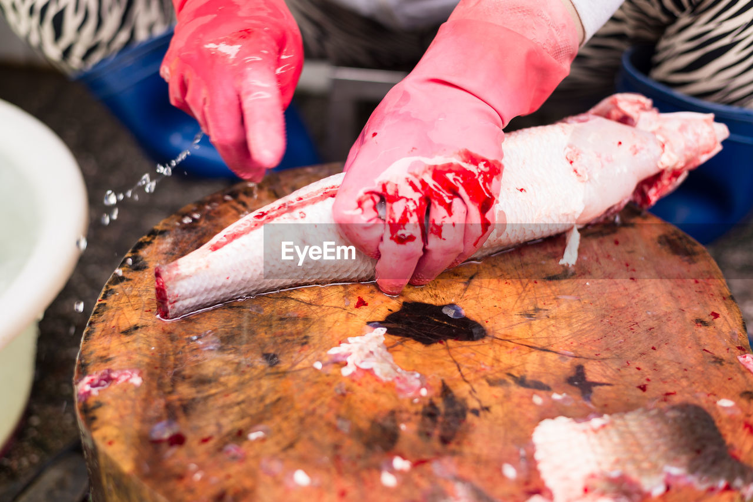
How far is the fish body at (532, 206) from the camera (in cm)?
80.9
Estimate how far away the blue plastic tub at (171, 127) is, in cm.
109.5
